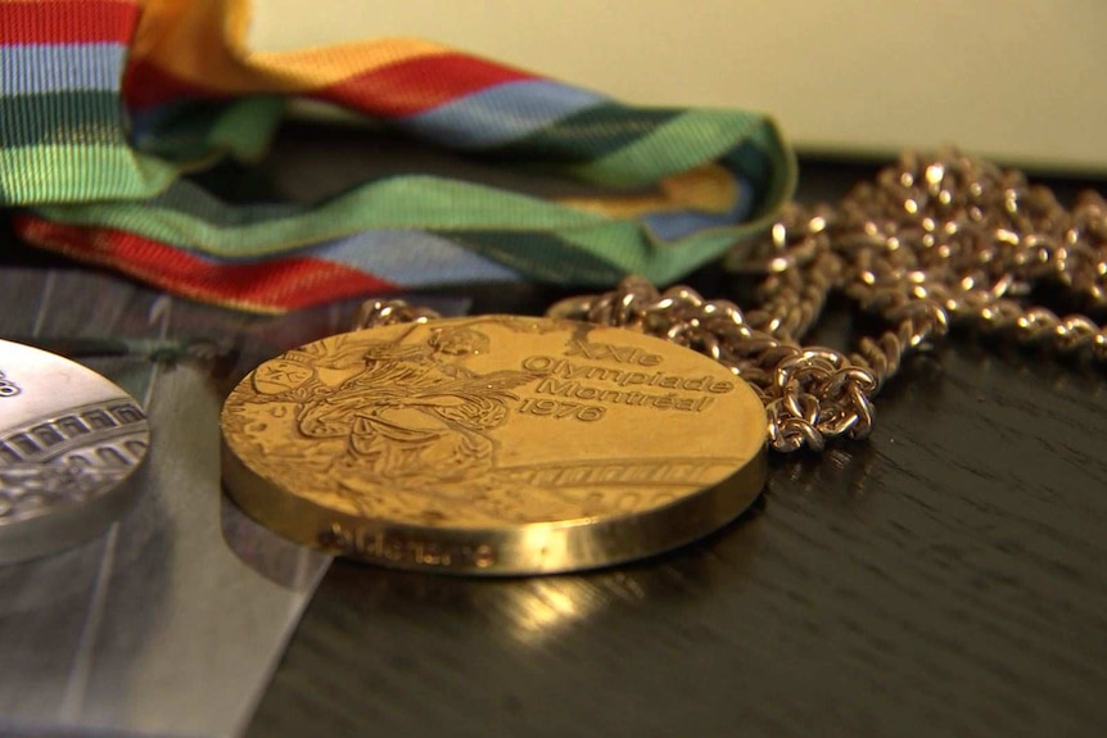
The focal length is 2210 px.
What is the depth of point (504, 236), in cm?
31.8
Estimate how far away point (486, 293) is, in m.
0.32
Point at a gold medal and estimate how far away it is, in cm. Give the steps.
Location: (495, 443)
Edges: (225, 443), (764, 447)
Span in the image = √((764 - 225)² + (447 - 443)²) = 539 px
Physical span ≈ 6.0 cm
Distance from the camera = focal length · physical span / span in the image = 2210 · 6.0 / 539 = 24.6 cm
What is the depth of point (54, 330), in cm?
29.5
